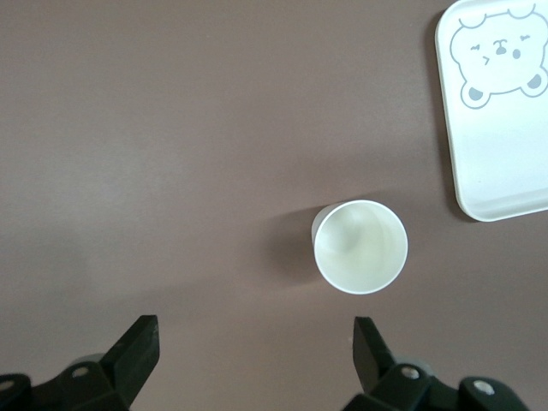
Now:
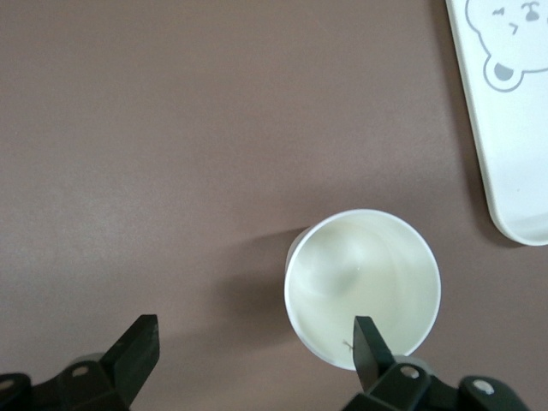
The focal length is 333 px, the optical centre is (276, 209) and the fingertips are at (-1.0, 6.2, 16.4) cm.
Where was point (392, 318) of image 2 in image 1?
[378, 267]
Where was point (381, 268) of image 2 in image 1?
[375, 236]
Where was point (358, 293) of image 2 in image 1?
[359, 251]
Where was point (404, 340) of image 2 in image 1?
[382, 280]
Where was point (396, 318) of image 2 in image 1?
[380, 267]
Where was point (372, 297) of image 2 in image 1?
[367, 255]
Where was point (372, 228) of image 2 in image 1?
[371, 210]
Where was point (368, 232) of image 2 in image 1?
[367, 212]
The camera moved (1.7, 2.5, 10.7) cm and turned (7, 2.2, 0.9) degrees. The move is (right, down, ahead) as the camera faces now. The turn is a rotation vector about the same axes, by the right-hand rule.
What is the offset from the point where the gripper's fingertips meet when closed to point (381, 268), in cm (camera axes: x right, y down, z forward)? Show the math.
Same point in image 1: (375, 236)
Lens distortion: small
Corrected for the turn = (375, 236) rotated by (-7, -2.2, -0.9) degrees = (364, 276)
Shift in x = 364 - 381 = -17 px
Pixels from centre = 364 - 276 = 88 px
Depth = (focal length · move right - pixels from centre · move ahead) / shift = (333 · 1.7 - 88 · 10.7) / (-17) = (566.1 - 941.6) / (-17) = -375.5 / (-17) = 22.1 cm
Right of the camera = (x - centre x) · depth / focal length = (381 - 276) · 22.1 / 333 = 7.0 cm
Down from the camera = (y - centre y) · depth / focal length = (268 - 209) · 22.1 / 333 = 3.9 cm
Offset = (right, down, depth) - fingertips = (7.0, 3.9, 22.1) - (-1.0, 6.2, 16.4) = (8.0, -2.3, 5.7) cm
Between the fingers? no
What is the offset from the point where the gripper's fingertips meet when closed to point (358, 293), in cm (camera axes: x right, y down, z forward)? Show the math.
Same point in image 1: (359, 251)
Lens distortion: small, but the point shifts too little to triangulate reliably
Depth by eye ≈ 23.6 cm
Right of the camera = (x - centre x) · depth / focal length = (358 - 276) · 23.6 / 333 = 5.8 cm
Down from the camera = (y - centre y) · depth / focal length = (293 - 209) · 23.6 / 333 = 6.0 cm
Offset = (right, down, depth) - fingertips = (5.8, 6.0, 23.6) - (-1.0, 6.2, 16.4) = (6.8, -0.2, 7.2) cm
Between the fingers? no
